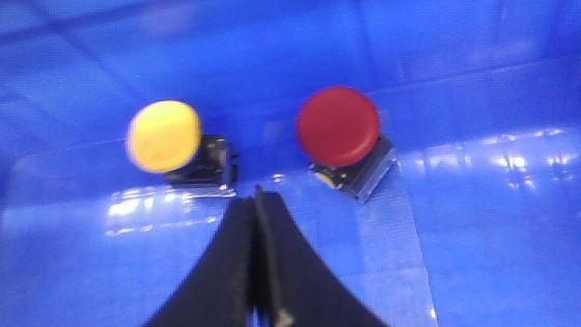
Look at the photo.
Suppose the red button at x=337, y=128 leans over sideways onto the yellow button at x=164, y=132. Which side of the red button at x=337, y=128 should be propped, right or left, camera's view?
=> left
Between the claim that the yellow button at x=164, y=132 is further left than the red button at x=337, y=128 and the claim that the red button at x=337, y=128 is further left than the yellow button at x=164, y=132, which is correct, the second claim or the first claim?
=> the first claim
